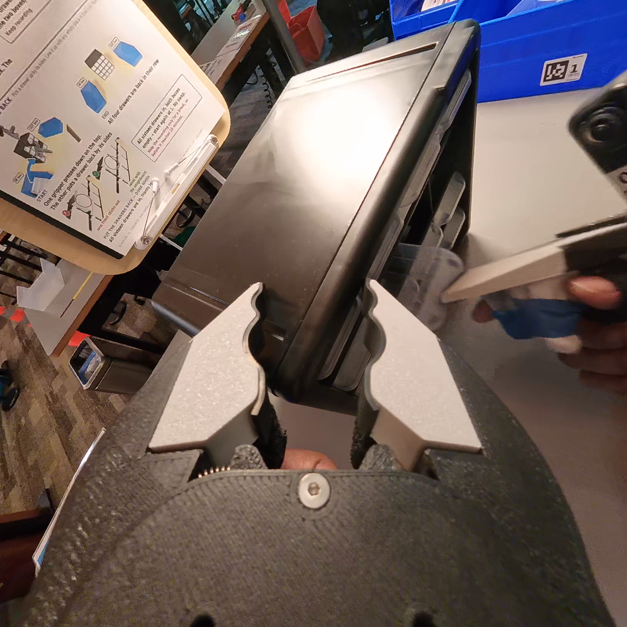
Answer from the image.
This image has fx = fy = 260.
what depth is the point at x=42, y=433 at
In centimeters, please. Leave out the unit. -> 227
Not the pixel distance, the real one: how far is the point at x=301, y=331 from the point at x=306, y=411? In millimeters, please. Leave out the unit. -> 242
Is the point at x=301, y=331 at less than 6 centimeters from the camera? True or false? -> False.
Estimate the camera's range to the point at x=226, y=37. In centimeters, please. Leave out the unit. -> 166
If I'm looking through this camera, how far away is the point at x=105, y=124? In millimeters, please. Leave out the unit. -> 341
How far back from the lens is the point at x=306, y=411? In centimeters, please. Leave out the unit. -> 34
